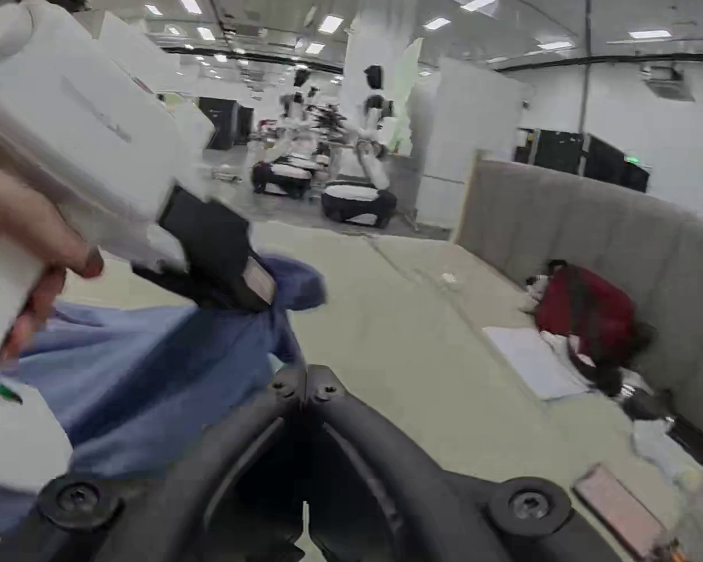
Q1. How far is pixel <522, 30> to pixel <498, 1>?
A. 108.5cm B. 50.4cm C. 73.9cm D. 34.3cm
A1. A.

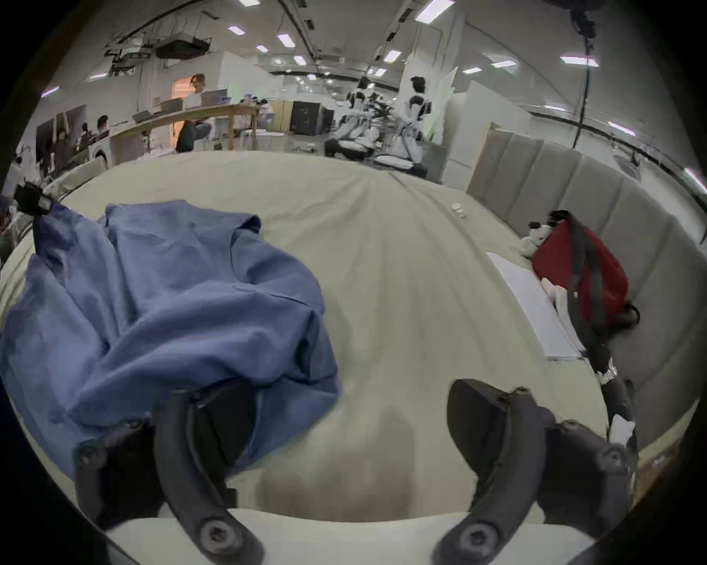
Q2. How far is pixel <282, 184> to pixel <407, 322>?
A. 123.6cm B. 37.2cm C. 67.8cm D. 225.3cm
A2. B.

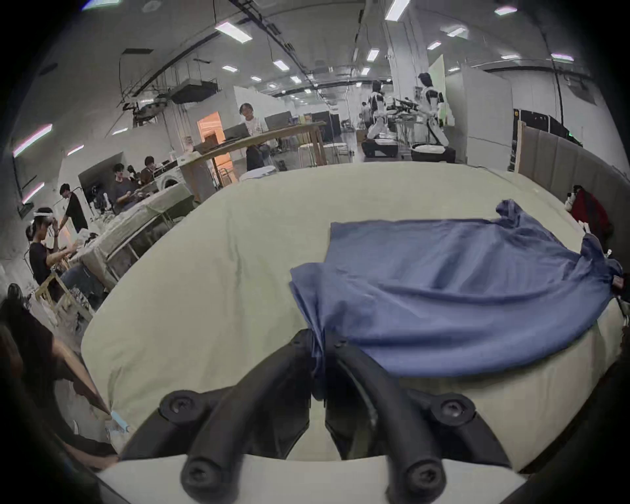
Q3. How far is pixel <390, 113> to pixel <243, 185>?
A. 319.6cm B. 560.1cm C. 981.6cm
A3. A.

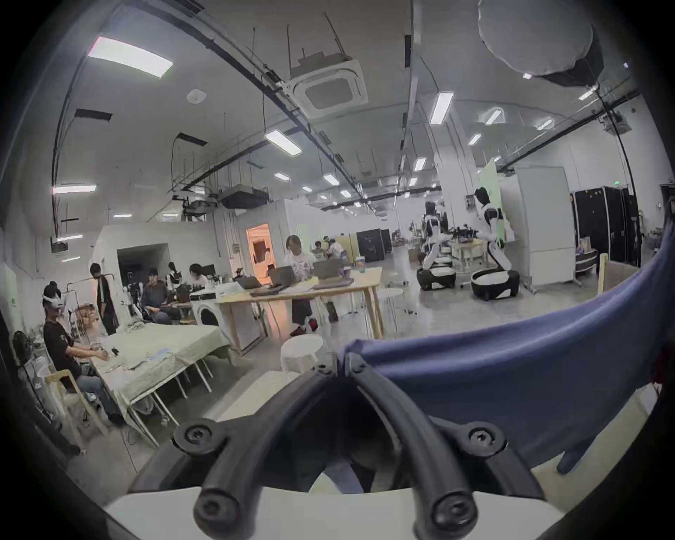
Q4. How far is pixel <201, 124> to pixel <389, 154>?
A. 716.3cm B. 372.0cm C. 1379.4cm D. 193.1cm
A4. A.

